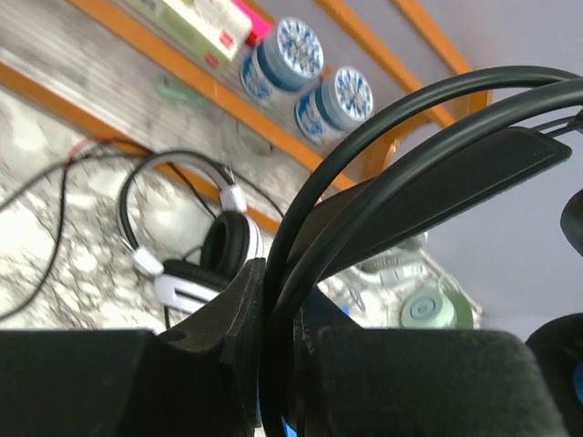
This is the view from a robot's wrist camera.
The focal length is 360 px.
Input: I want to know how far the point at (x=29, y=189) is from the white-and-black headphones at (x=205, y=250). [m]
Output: 0.205 m
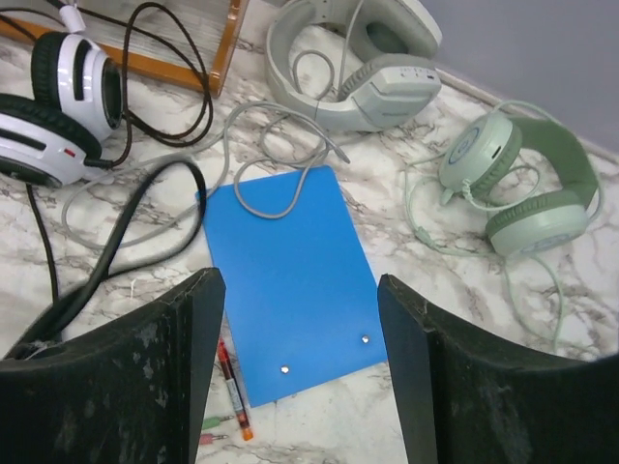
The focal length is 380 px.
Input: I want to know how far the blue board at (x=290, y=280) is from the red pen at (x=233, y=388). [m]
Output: 0.118 m
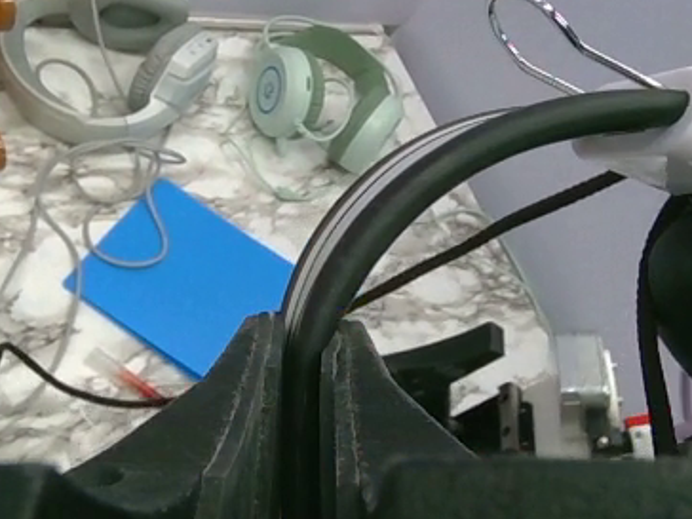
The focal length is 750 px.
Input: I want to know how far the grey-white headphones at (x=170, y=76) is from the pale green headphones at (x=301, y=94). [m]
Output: 0.142 m
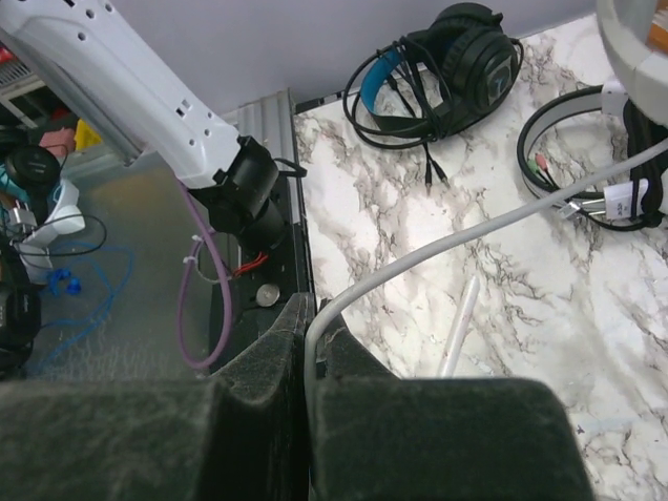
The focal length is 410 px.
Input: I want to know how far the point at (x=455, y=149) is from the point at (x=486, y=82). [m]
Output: 0.086 m
